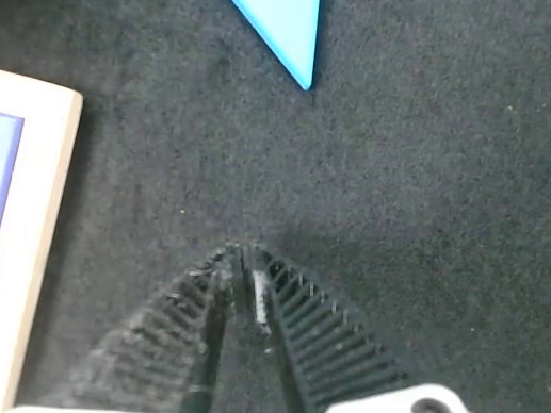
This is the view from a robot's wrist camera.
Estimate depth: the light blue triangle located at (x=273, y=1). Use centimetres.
13.3 centimetres
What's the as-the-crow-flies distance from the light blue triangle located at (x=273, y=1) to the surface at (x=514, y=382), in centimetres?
13.5 centimetres
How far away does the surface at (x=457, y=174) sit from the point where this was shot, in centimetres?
14.6 centimetres
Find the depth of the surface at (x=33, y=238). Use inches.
5.2 inches
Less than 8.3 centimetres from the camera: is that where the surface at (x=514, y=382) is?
nope
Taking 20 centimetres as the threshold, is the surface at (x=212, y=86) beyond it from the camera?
nope
